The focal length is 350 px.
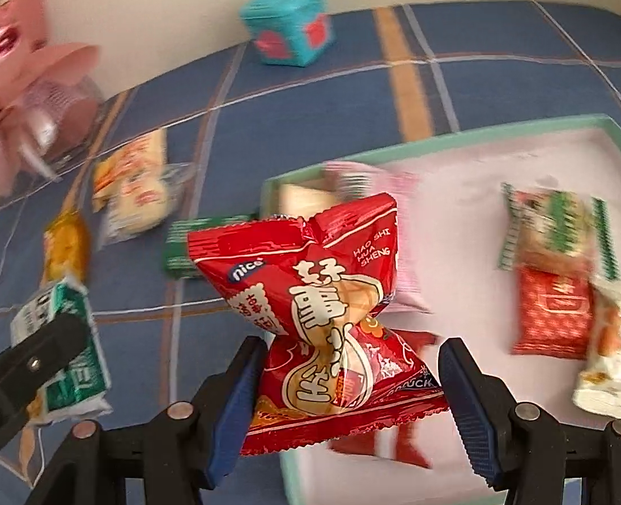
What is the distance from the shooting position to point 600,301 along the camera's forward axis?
152 millimetres

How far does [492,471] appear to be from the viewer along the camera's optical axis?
57mm

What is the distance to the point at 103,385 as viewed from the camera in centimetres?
12.6

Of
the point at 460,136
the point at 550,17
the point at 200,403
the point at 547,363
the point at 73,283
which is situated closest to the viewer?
the point at 200,403

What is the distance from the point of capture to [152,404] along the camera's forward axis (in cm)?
22.8

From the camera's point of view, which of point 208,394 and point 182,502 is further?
point 208,394

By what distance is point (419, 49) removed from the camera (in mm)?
314

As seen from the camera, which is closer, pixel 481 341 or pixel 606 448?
pixel 606 448

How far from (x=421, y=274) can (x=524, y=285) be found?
67 mm

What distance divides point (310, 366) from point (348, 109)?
0.264m

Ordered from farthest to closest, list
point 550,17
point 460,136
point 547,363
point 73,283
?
point 550,17, point 460,136, point 547,363, point 73,283

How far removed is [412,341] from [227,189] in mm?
203

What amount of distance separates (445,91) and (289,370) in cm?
28.7

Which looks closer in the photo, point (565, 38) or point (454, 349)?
point (454, 349)

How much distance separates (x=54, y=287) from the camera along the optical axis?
0.127 m

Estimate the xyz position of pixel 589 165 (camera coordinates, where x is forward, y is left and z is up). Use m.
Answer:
(0.206, -0.220, 0.070)

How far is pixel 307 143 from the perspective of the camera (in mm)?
292

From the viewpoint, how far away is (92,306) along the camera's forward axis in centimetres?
29.1

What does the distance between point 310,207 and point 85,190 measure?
33.5cm

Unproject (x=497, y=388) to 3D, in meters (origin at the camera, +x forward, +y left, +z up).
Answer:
(0.076, -0.048, -0.036)

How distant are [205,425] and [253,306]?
37mm

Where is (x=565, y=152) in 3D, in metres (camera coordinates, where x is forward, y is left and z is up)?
(0.217, -0.203, 0.082)

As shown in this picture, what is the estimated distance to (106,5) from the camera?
354 mm
